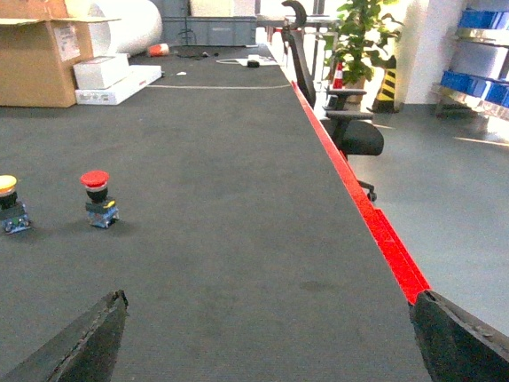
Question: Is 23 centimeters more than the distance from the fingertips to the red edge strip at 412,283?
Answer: nope

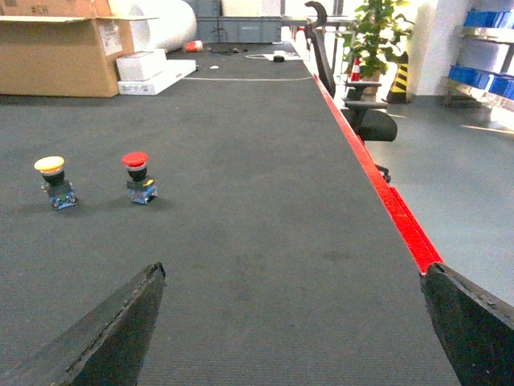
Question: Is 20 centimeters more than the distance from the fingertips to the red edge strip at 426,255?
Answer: nope

